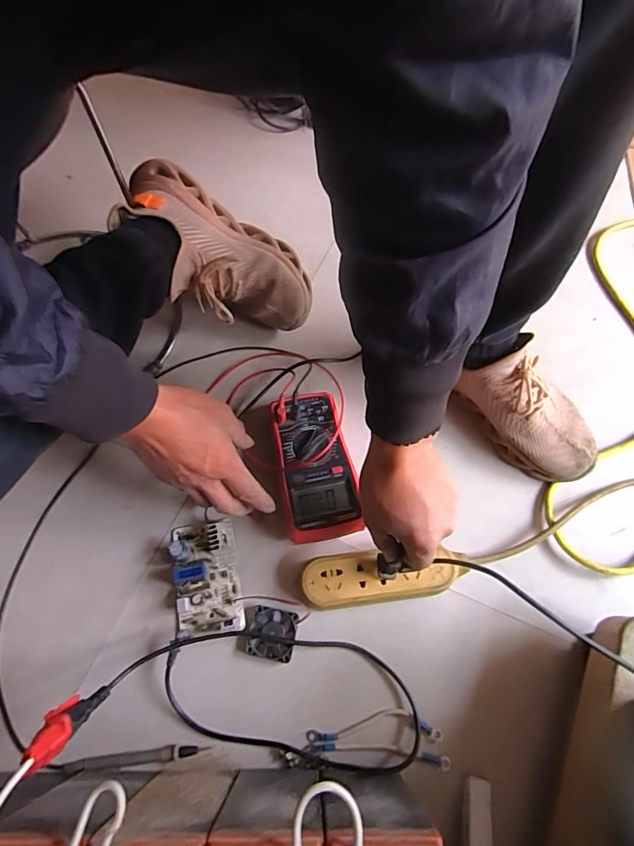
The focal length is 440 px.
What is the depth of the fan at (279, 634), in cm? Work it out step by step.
Edge pixels: (276, 608), (265, 660)
Actual size ≈ 5.8 cm
Apparent size = √((276 − 265)² + (660 − 608)²) = 53 px
Depth = focal length × actual size ÷ apparent size = 440 × 5.8 ÷ 53 = 48.2 cm
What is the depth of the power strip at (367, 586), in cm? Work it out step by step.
Edge pixels: (301, 591), (464, 569)
Actual size ≈ 18.5 cm
Apparent size = √((464 − 301)² + (591 − 569)²) = 164 px
Depth = focal length × actual size ÷ apparent size = 440 × 18.5 ÷ 164 = 49.6 cm
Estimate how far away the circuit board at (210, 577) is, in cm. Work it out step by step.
Edge pixels: (198, 522), (212, 633)
Actual size ≈ 12.5 cm
Apparent size = √((212 − 198)² + (633 − 522)²) = 112 px
Depth = focal length × actual size ÷ apparent size = 440 × 12.5 ÷ 112 = 49.1 cm
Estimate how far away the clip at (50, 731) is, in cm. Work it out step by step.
Edge pixels: (75, 695), (30, 774)
Actual size ≈ 7.4 cm
Apparent size = √((75 − 30)² + (774 − 695)²) = 91 px
Depth = focal length × actual size ÷ apparent size = 440 × 7.4 ÷ 91 = 35.8 cm
